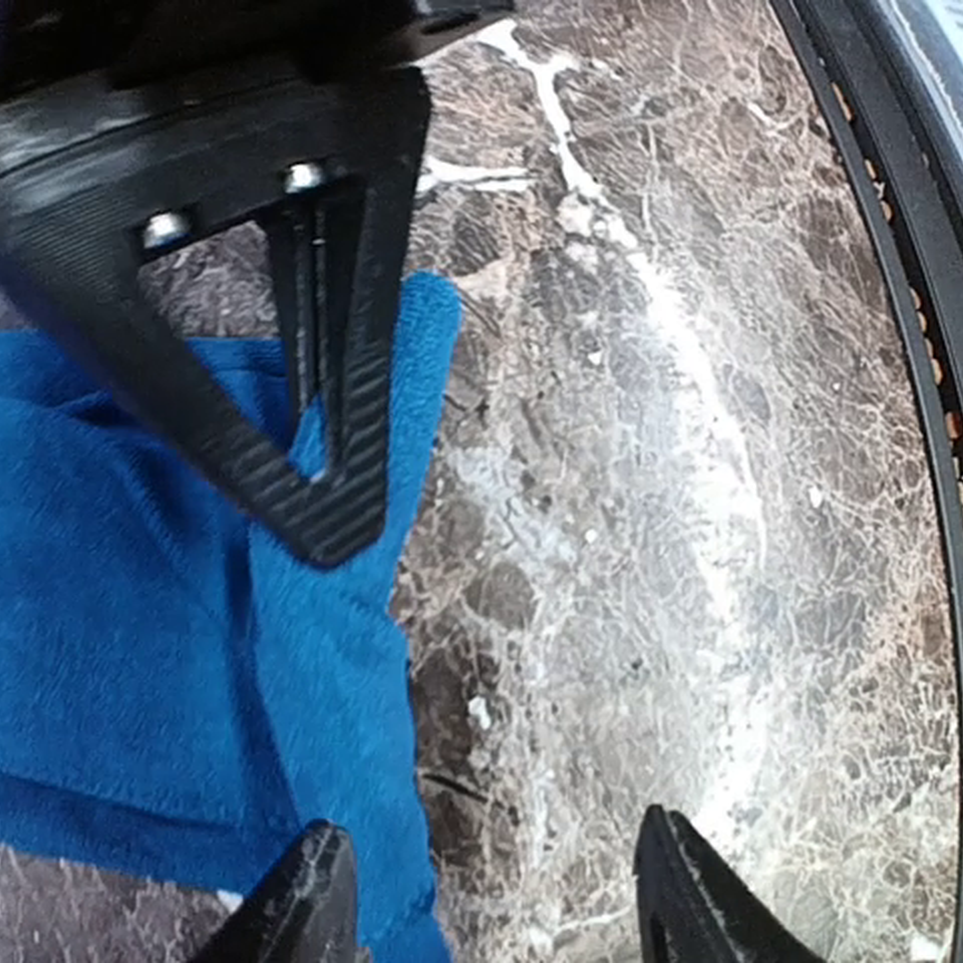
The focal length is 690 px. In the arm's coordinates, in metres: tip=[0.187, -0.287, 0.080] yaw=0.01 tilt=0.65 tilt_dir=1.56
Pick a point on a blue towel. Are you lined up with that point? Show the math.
Blue towel: at (107, 677)
Spot straight below the gripper: (492, 769)
Gap right in the image ~ -0.099 m
Gap up in the image ~ 0.020 m
Image right, in the arm's axes = (cos(yaw), sin(yaw)) = (cos(0.01), sin(0.01)) = (1.000, 0.010)
Image up, in the arm's axes = (-sin(yaw), cos(yaw)) = (-0.010, 1.000)
Move = gap right * image right + gap up * image up = -0.099 * (1.000, 0.010) + 0.020 * (-0.010, 1.000) = (-0.099, 0.019) m
Goal = tip + move = (0.187, -0.287) + (-0.099, 0.019) = (0.088, -0.268) m
Distance to move = sqrt((-0.099)**2 + 0.019**2) = 0.101 m
Lined up (within 0.02 m)? 0.101 >= 0.02, so no
